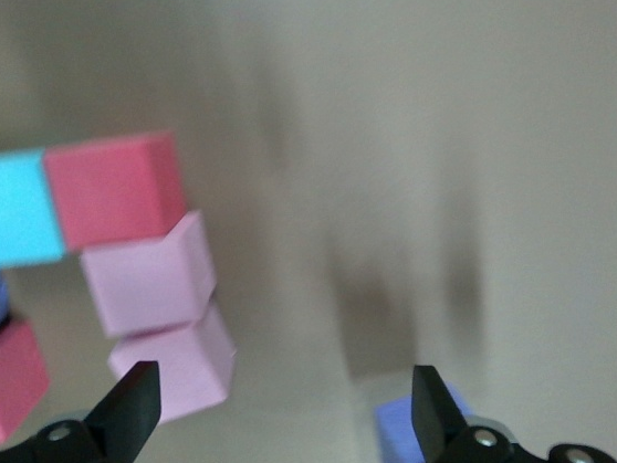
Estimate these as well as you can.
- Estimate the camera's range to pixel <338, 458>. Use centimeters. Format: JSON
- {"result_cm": 39.1}
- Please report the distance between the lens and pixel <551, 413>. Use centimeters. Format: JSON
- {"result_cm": 39.1}
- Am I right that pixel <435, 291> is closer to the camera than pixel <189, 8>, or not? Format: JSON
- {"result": false}
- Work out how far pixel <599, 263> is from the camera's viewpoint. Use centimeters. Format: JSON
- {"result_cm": 35.0}
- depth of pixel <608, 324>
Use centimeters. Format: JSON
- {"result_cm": 36.7}
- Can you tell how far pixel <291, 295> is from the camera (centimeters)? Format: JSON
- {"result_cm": 34.2}
